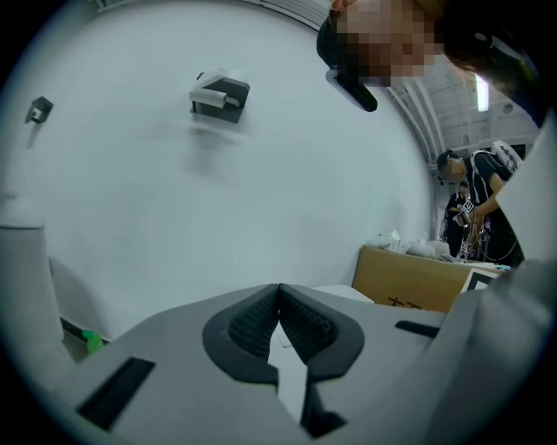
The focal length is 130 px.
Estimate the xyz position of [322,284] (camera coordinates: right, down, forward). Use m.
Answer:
(0.209, 0.309, 0.574)

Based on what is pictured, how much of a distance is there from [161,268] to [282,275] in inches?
16.91

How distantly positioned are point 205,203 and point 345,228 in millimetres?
611

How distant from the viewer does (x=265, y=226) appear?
1.496ft

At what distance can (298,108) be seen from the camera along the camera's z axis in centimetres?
48.3

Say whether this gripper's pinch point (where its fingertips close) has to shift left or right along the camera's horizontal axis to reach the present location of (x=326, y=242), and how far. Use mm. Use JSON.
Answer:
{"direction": "right", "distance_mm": 207}

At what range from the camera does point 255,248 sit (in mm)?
447

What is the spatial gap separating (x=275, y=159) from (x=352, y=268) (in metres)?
0.68

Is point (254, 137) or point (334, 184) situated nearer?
point (254, 137)

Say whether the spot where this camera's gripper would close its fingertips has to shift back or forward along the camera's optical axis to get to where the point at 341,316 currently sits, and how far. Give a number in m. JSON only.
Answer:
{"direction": "back", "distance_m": 0.060}

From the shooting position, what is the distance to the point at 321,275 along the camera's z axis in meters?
0.57

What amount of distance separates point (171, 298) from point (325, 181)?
0.75 m

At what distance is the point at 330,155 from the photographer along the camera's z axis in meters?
0.55

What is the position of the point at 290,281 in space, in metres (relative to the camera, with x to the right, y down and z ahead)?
(0.047, 0.249, 0.504)

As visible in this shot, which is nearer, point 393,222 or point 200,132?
point 200,132

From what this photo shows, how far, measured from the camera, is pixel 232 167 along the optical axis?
406mm

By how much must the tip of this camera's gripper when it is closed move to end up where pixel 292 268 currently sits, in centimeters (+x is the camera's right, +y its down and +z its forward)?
(4.9, 14.0, 39.7)

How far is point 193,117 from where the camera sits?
341 mm

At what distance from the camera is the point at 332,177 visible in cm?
55.8

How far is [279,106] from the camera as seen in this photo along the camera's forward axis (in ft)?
1.48

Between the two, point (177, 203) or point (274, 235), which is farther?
point (274, 235)

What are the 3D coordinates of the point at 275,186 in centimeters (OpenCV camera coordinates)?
(-1.2, -12.1, 46.3)

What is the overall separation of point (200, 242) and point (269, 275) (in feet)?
0.89

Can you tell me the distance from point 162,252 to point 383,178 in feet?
4.00

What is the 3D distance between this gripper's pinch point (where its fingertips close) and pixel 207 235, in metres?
0.36

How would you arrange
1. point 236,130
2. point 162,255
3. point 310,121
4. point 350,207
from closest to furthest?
point 162,255 < point 236,130 < point 310,121 < point 350,207

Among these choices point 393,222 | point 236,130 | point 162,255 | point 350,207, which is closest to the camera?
point 162,255
